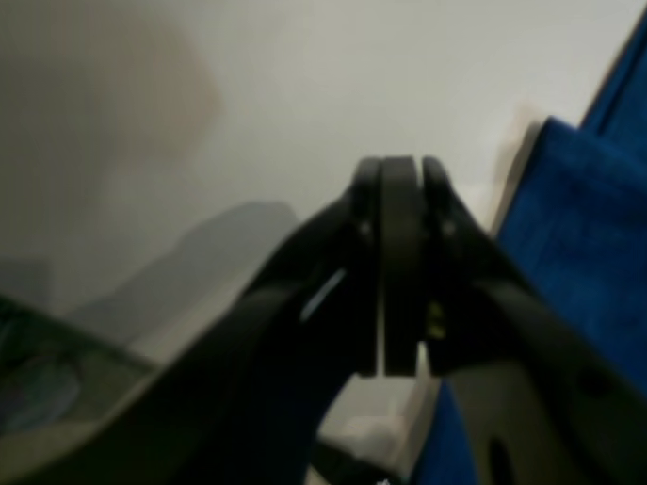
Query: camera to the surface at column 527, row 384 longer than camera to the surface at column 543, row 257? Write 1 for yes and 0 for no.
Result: 0
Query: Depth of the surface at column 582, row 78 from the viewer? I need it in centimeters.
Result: 16.3
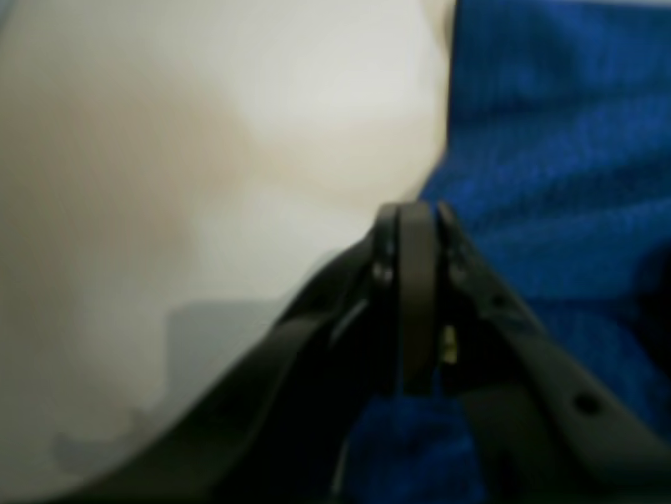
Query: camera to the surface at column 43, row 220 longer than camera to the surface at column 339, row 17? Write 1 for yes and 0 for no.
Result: 1
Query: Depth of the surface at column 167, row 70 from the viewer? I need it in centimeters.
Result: 19.6
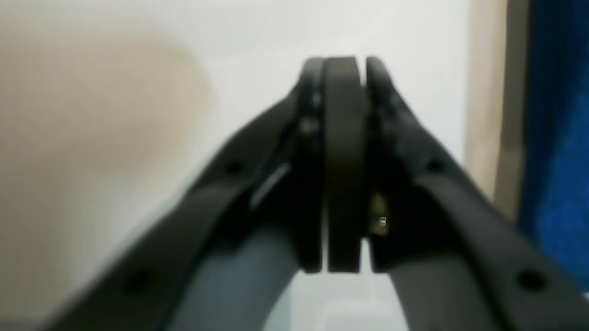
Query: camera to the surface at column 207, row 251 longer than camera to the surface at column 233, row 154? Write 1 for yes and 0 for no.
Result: 0
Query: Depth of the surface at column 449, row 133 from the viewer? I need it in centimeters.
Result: 16.0
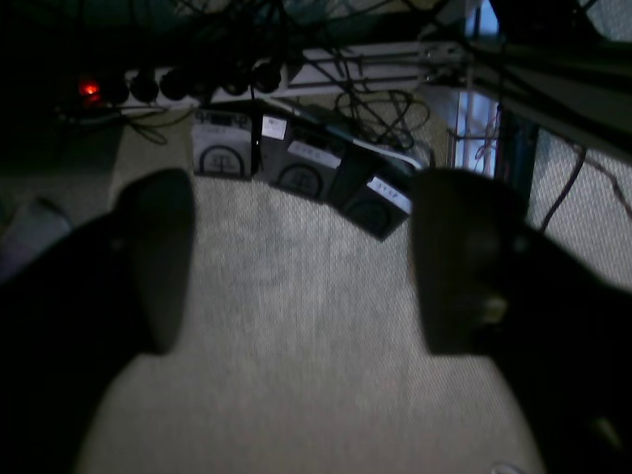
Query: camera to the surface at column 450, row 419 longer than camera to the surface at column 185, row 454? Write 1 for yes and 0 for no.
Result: 0
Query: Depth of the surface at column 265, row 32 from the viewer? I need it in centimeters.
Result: 57.4
